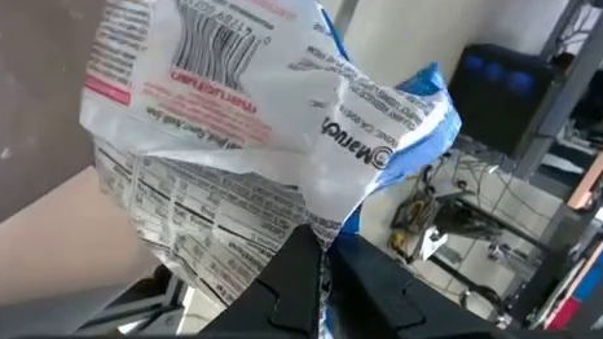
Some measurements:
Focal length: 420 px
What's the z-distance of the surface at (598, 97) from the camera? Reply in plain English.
The camera is separated from the surface at (598, 97) by 2.14 m.
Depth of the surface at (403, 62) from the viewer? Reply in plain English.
Measured from the camera, the surface at (403, 62) is 1.96 m away.
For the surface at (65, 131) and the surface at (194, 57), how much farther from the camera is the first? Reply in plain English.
Along the viewing axis, the surface at (65, 131) lies beyond the surface at (194, 57) by 0.10 m.
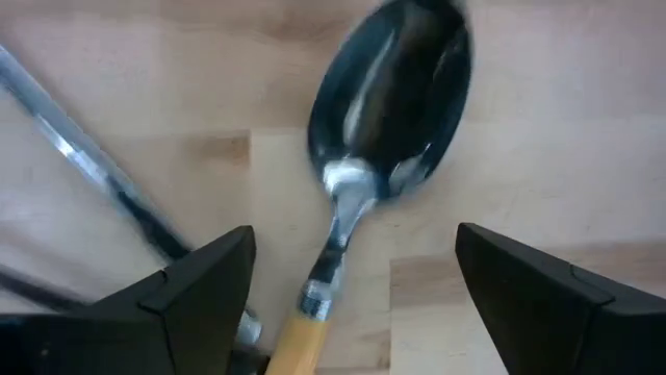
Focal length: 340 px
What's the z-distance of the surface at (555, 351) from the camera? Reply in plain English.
The camera is separated from the surface at (555, 351) by 0.07 m.
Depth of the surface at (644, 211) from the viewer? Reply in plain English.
Measured from the camera, the surface at (644, 211) is 0.12 m away.
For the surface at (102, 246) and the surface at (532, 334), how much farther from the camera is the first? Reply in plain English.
Along the viewing axis, the surface at (102, 246) lies beyond the surface at (532, 334) by 0.03 m.
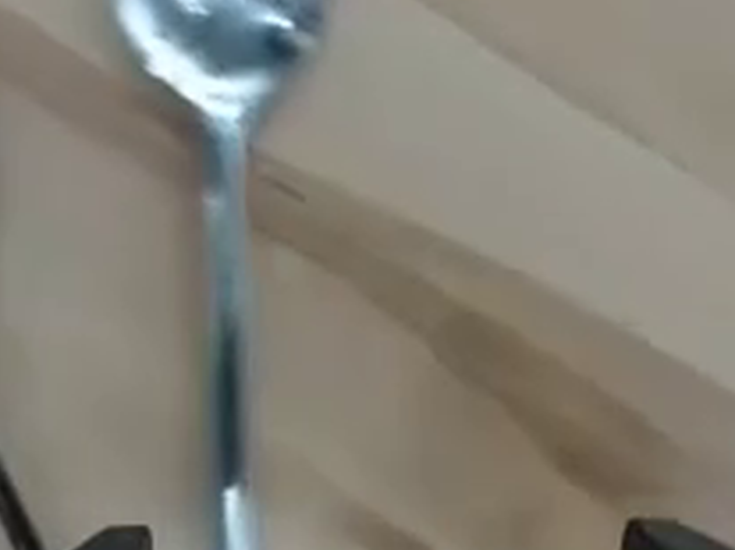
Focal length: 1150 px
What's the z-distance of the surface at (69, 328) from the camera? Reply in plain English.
The camera is separated from the surface at (69, 328) by 0.23 m.
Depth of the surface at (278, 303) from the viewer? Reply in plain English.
Measured from the camera, the surface at (278, 303) is 0.23 m away.
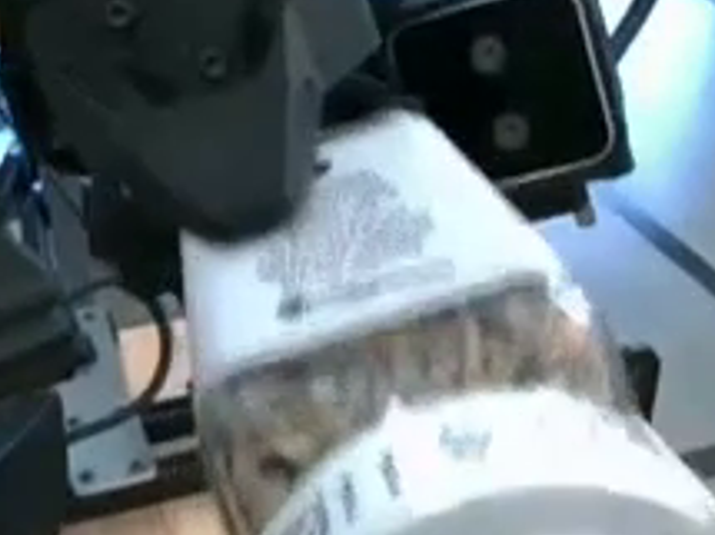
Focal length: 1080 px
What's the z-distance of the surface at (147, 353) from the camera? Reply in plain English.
The camera is separated from the surface at (147, 353) by 0.79 m.
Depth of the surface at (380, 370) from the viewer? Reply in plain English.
Measured from the camera, the surface at (380, 370) is 0.10 m away.
